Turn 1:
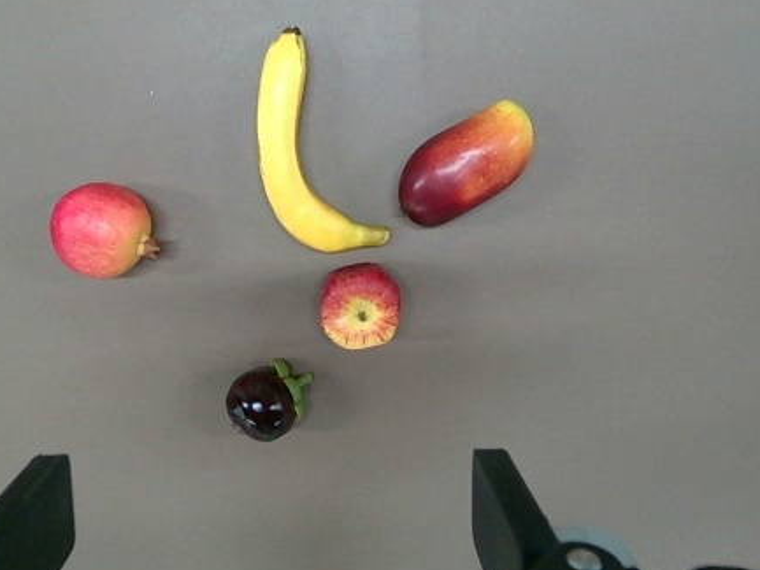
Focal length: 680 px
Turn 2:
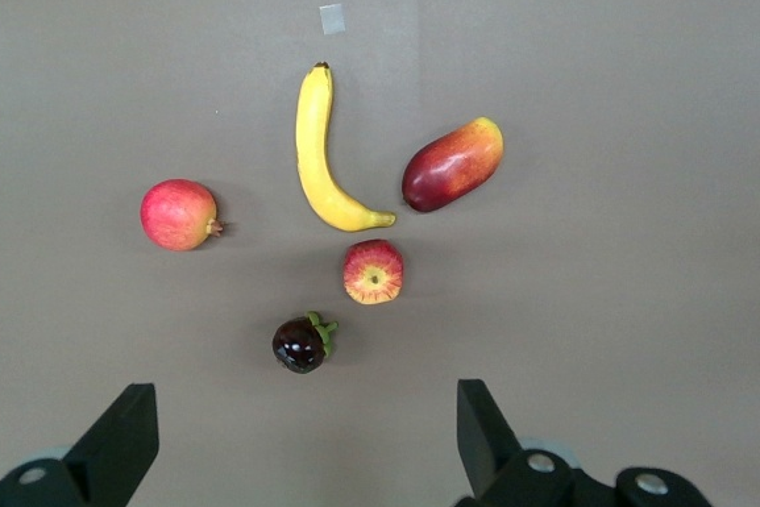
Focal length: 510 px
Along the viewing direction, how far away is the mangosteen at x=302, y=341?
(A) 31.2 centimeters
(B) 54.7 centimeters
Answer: (B) 54.7 centimeters
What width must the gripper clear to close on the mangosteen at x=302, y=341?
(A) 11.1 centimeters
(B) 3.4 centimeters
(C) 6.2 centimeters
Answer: (C) 6.2 centimeters
